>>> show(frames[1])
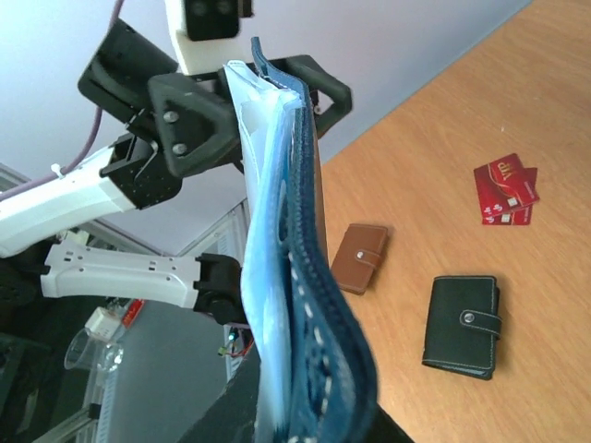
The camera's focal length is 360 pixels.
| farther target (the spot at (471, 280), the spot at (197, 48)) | spot at (471, 280) |
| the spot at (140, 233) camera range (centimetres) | 85.5 |
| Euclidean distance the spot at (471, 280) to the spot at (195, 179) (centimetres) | 58.4 |
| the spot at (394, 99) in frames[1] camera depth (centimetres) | 75.6 |
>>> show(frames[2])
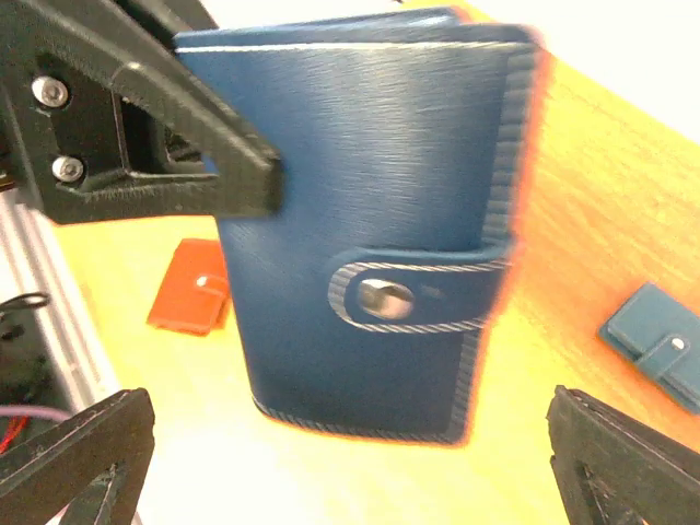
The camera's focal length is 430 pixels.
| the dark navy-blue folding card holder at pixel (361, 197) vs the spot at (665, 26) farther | spot at (665, 26) |
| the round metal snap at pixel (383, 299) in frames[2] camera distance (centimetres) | 9.1 |
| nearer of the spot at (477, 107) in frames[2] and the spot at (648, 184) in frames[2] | spot at (477, 107) in frames[2] |
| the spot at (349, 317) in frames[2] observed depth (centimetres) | 9.7 |
